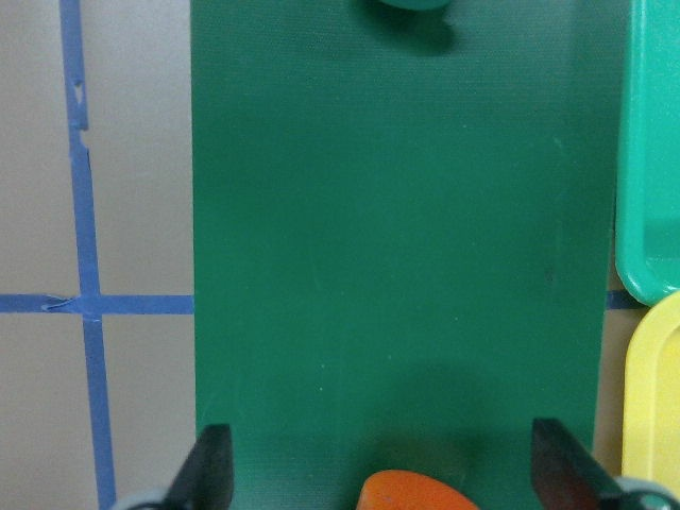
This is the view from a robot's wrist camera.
how far away is the spot at pixel (434, 339) from the camera in this shot
Answer in centimeters.
=> 18 cm
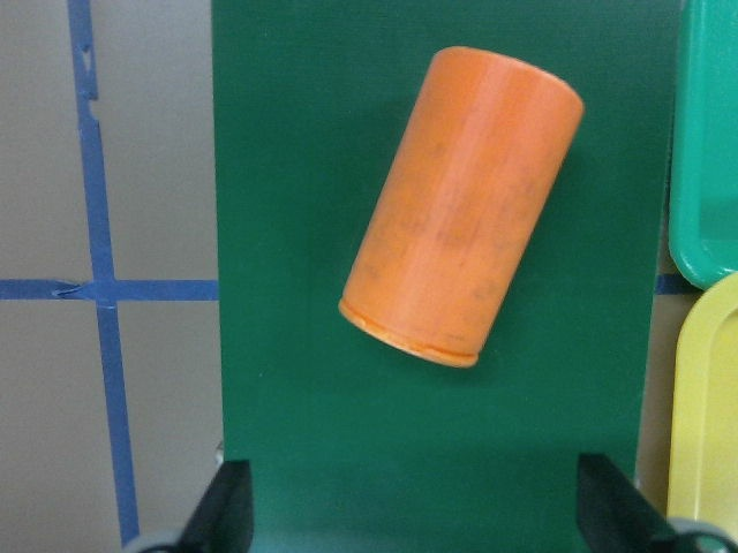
how far away is the spot at pixel (166, 389) from the camera in this shot
Answer in centimeters.
=> 26 cm
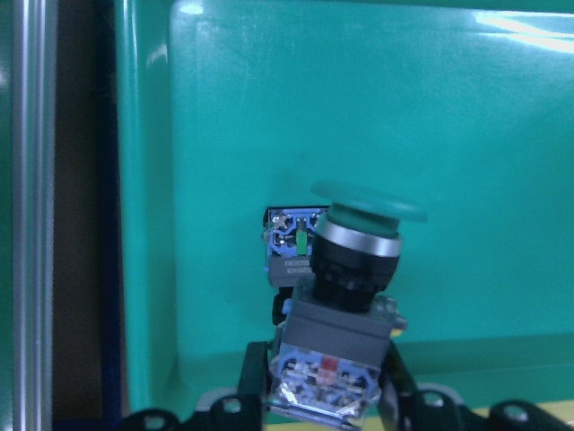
how far away is the spot at pixel (201, 327) from the camera in this shot
Answer in centimeters.
=> 23 cm
